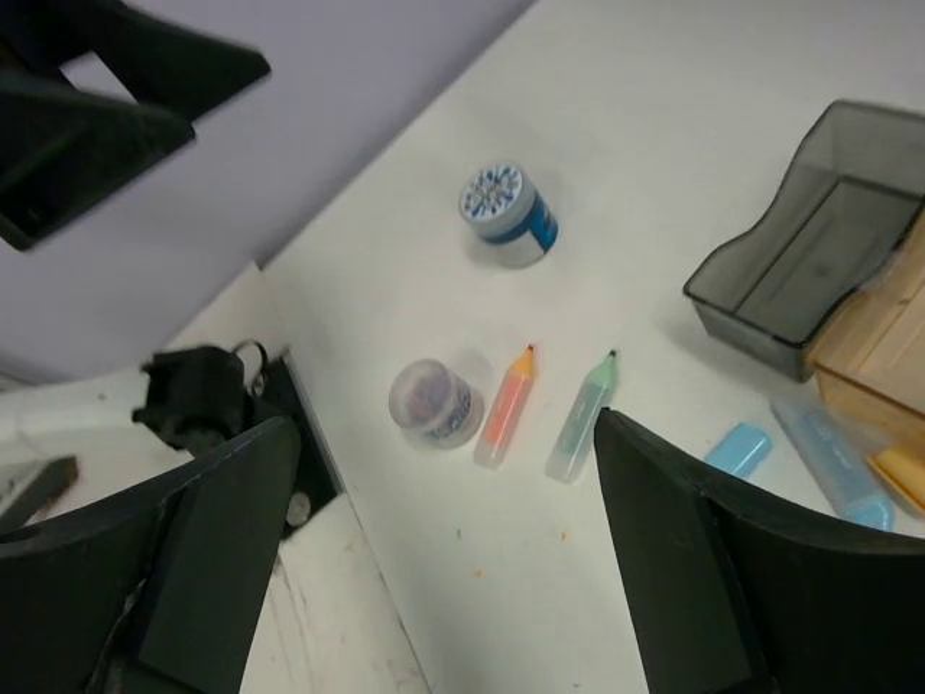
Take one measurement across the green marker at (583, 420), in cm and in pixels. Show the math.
Real span ≈ 10.6 cm
Opposite edges: (558, 480), (613, 350)
Apparent span = √((613 - 558)² + (480 - 350)²) = 141 px
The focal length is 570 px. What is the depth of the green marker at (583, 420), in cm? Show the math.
Depth = focal length · real span / apparent span = 570 · 10.6 / 141 = 42.9 cm
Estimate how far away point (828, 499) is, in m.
0.326
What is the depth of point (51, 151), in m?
0.213
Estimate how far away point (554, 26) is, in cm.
65.0
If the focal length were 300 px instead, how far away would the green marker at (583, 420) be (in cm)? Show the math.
Depth = focal length · real span / apparent span = 300 · 10.6 / 141 = 22.6 cm
